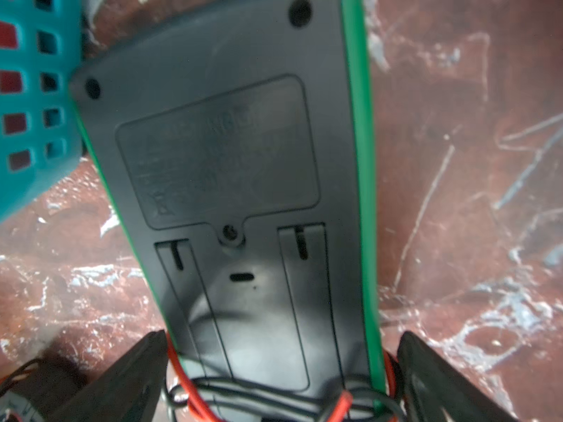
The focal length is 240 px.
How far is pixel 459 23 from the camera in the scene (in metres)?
0.072

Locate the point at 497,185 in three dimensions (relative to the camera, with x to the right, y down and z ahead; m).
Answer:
(0.078, -0.009, 0.087)

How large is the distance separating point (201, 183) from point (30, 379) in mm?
189

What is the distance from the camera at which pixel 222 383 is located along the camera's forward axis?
10.2 cm

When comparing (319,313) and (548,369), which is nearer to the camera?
(319,313)

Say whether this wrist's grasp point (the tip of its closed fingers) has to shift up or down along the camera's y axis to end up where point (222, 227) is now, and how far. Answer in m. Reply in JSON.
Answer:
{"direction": "up", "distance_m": 0.044}

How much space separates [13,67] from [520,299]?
0.627 feet

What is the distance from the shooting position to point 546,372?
111mm

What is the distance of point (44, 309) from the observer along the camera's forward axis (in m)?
0.150

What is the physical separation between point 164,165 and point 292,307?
0.062m

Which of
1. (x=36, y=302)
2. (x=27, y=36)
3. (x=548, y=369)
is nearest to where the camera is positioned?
(x=27, y=36)

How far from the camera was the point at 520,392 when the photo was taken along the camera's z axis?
117mm

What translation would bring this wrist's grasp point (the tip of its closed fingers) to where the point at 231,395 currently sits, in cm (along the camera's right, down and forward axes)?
(-2.0, 2.3, 0.5)

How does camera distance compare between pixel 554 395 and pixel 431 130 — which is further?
pixel 554 395

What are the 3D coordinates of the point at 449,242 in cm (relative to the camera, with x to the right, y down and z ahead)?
(6.7, 1.2, 9.6)

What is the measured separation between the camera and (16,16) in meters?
0.061

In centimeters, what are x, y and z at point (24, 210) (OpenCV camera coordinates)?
(-13.6, 0.0, 12.3)

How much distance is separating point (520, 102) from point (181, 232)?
4.67 inches

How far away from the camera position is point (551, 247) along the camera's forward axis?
9.1 centimetres

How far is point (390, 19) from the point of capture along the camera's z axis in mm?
74

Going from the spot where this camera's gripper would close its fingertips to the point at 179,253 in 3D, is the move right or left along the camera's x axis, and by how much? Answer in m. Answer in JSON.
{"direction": "left", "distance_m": 0.036}

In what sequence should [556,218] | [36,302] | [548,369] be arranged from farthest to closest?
[36,302]
[548,369]
[556,218]

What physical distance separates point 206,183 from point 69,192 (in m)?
0.090

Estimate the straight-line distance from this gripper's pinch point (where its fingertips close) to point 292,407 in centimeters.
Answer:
2.6

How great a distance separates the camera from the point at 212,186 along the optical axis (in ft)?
0.246

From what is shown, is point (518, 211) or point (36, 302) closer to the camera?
point (518, 211)

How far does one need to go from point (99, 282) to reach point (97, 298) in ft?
0.038
